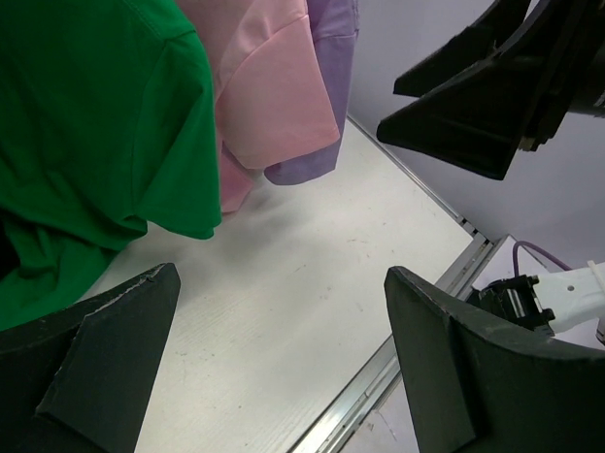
Measured from the camera, the closer of point 386,361 and point 251,107 is point 251,107.
Taking depth into account, point 251,107 and point 483,223 are 602 mm apart.
Of point 483,223 and point 305,244, the one nearer the lens is point 305,244.
The vector from point 375,305 to point 201,433 has a length of 295 mm.
Between point 375,305 and point 201,433, the object deeper in the scene is point 375,305.
